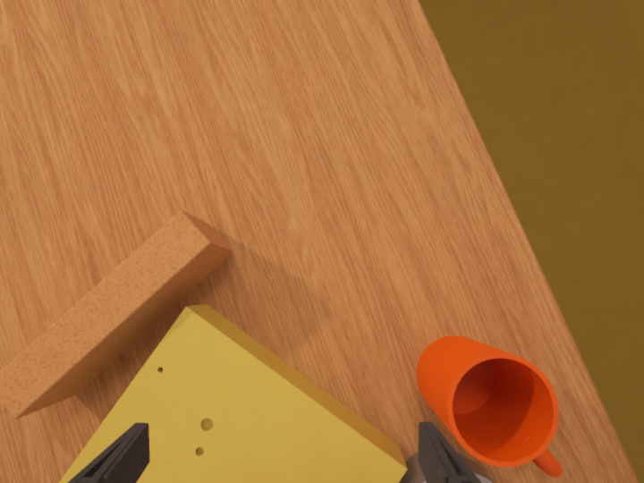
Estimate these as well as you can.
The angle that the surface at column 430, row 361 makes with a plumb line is 0 deg.
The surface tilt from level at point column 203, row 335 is 0 deg.
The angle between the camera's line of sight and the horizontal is 83 deg.
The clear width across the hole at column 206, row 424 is 1 cm.
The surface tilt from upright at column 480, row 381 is 90 deg.
